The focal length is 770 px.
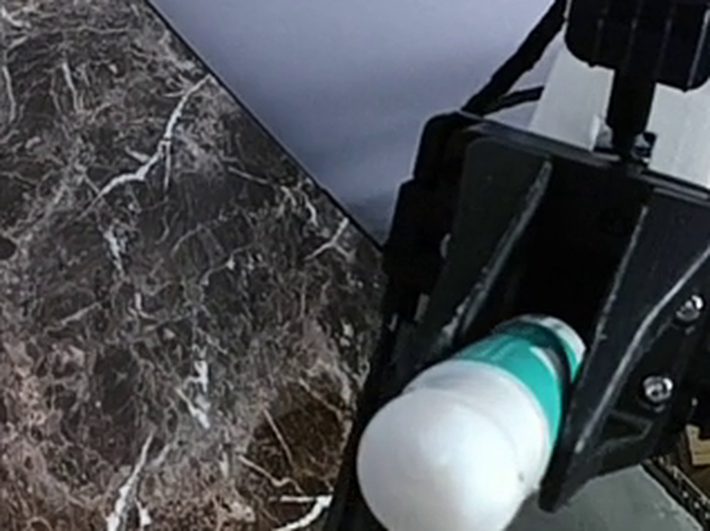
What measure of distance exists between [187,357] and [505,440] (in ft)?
1.209

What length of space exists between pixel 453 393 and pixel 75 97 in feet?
1.459

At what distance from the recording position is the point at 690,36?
0.487ft

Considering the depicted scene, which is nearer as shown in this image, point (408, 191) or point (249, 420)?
point (408, 191)

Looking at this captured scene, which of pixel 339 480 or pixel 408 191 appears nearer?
pixel 408 191

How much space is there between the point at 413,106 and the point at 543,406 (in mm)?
593

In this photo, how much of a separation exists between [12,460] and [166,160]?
25.5 centimetres

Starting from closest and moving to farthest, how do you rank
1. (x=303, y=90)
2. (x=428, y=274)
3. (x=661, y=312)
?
(x=661, y=312)
(x=428, y=274)
(x=303, y=90)

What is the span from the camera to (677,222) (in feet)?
0.494

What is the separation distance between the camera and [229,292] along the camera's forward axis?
499 millimetres

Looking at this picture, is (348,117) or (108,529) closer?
(108,529)

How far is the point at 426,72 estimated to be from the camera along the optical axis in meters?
0.657

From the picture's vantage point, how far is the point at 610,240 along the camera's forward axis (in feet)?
0.560

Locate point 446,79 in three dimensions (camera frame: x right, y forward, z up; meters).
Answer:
(0.079, 0.656, 0.162)

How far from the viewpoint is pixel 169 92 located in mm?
559

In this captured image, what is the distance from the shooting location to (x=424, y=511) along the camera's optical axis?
89mm

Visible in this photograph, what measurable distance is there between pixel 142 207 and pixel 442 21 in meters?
0.310

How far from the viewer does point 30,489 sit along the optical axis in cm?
32.1

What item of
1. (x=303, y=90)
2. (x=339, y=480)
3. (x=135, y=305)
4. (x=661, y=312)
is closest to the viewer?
(x=661, y=312)

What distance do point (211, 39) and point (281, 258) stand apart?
247mm

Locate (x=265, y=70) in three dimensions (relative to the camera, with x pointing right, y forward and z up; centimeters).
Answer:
(-8.4, 68.8, 17.6)

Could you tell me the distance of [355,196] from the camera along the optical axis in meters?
0.734

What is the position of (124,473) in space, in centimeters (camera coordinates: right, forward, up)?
(-11.6, 36.4, -10.4)
